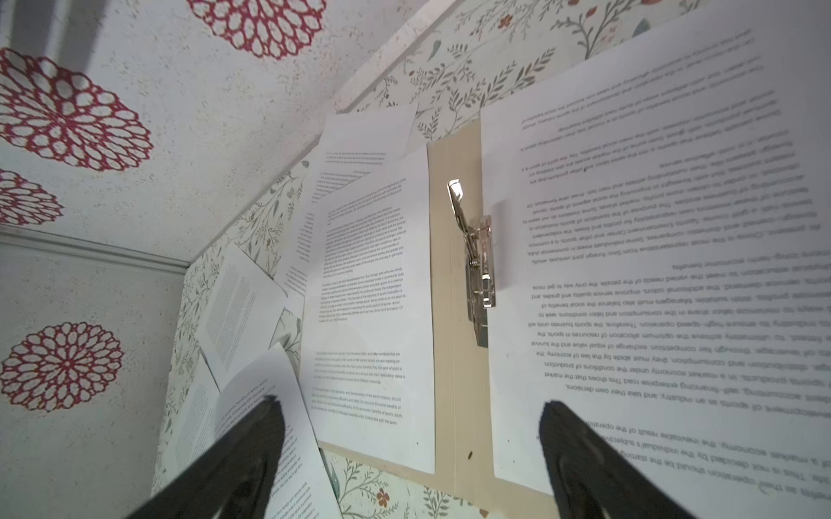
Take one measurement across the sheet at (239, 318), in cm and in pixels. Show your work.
Real size ≈ 20.9 cm
Edge pixels: (216, 382), (259, 268)
Apparent size = √((259 − 216)² + (382 − 268)²) = 122 px
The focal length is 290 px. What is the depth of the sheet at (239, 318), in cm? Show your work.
Depth = focal length × real size / apparent size = 290 × 20.9 / 122 = 49.7 cm
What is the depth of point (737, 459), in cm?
14.6
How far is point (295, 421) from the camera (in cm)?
36.4
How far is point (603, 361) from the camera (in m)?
0.187
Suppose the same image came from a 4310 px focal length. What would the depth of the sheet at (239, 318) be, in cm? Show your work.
Depth = focal length × real size / apparent size = 4310 × 20.9 / 122 = 738.4 cm
